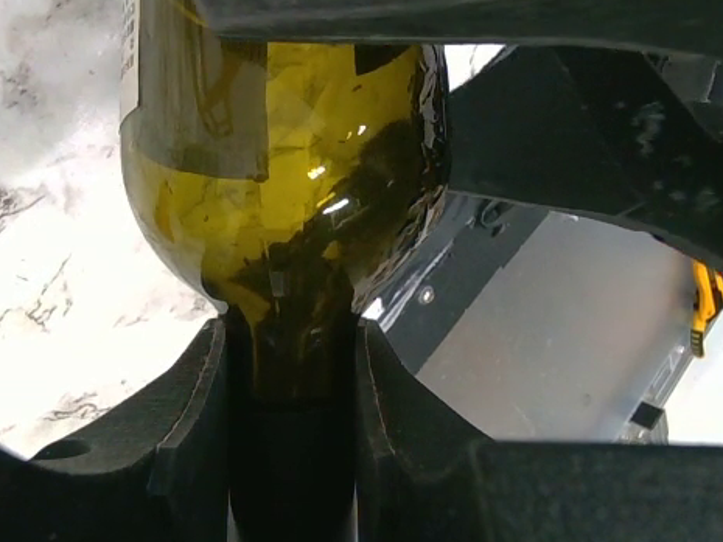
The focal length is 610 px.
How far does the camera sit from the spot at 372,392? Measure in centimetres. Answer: approx. 9.7cm
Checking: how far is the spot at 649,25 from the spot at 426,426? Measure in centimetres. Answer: approx. 5.6cm
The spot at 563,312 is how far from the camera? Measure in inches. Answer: approx. 21.6in
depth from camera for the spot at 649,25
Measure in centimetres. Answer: approx. 7.0cm
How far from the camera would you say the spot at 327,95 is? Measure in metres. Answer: approx. 0.108m
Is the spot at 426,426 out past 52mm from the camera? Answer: yes
